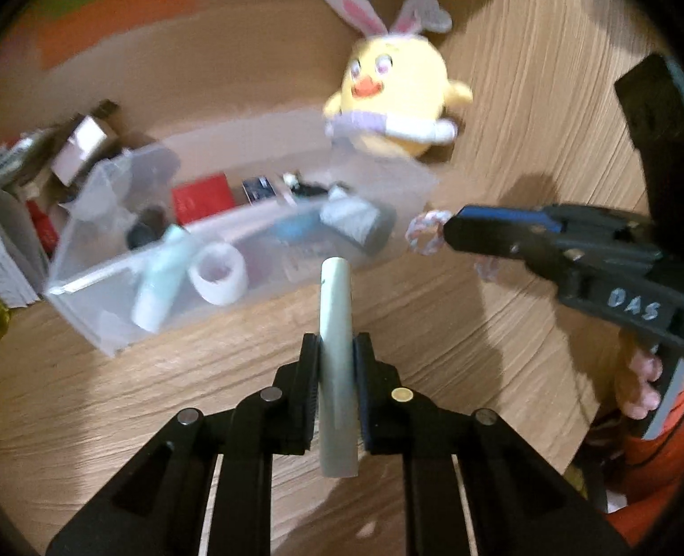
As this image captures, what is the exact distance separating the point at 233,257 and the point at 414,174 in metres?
0.139

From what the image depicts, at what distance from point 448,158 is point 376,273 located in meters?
0.265

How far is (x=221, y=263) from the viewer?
0.139 meters

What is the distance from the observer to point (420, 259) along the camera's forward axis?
0.229 meters

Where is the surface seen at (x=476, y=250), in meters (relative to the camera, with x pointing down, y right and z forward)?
(-0.013, 0.065, 0.121)

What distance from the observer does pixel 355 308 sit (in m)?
0.190

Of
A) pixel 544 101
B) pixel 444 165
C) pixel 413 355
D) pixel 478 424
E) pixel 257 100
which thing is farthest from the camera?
pixel 444 165

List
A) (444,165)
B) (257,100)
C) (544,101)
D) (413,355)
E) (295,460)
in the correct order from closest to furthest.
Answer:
(295,460)
(413,355)
(544,101)
(257,100)
(444,165)

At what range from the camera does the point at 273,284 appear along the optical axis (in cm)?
17.7

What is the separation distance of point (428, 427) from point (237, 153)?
0.270m

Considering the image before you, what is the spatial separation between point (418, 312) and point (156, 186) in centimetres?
26.4

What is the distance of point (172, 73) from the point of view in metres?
0.212

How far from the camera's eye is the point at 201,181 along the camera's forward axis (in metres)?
0.221

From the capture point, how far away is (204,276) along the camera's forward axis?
0.140 m

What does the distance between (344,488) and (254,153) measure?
28.7 cm

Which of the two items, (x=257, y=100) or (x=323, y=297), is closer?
(x=323, y=297)

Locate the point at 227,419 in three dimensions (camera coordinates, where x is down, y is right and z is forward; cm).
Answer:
(4.5, -3.6, 7.3)

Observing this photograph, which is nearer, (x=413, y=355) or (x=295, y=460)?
(x=295, y=460)

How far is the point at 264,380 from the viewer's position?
15.1 cm

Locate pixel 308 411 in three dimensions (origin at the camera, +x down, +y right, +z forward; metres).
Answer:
(0.041, -0.010, 0.077)

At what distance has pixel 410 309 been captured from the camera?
19.4 cm

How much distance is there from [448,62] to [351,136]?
8.49 inches

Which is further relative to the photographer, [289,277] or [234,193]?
[234,193]
